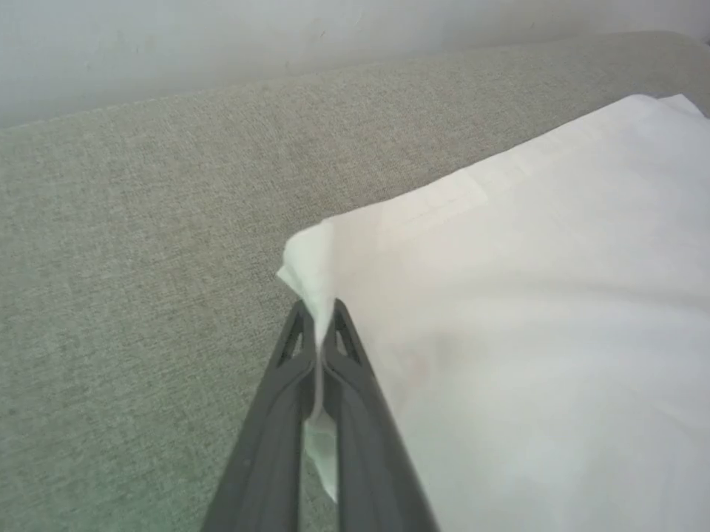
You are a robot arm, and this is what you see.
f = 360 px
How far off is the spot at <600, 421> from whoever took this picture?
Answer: I'd estimate 13.9 cm.
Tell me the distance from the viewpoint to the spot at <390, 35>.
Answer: Close to 30.2 cm.
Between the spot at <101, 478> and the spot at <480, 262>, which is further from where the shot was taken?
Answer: The spot at <480, 262>, it's more distant.
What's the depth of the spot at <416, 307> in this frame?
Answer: 14.5 cm from the camera.
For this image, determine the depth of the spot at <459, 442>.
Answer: About 12.6 cm.
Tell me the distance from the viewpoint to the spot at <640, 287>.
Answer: Looks like 17.1 cm.
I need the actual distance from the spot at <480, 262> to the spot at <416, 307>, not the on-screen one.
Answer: Best guess: 4.0 cm.
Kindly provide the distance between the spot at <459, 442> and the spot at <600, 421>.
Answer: They're about 5.7 cm apart.
